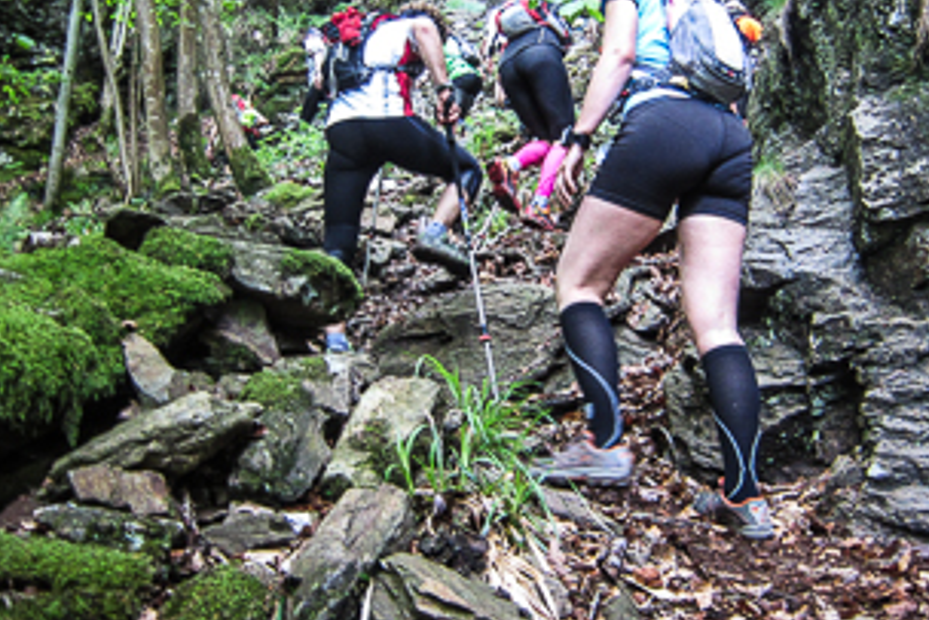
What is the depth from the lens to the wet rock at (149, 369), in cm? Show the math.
Edge pixels: (130, 331), (165, 403)
Actual size across the view ≈ 40.2 cm
Size in the image = √((165 − 130)² + (403 − 331)²) = 80 px
Focal length ≈ 780 px
Distance from the camera = focal length × actual size / size in the image = 780 × 40.2 / 80 = 392.0 cm
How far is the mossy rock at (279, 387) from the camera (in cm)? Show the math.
Edge pixels: (243, 386), (310, 399)
Actual size across the view ≈ 34.4 cm
Size in the image = √((310 − 243)² + (399 − 386)²) = 68 px
Distance from the camera = focal length × actual size / size in the image = 780 × 34.4 / 68 = 394.6 cm
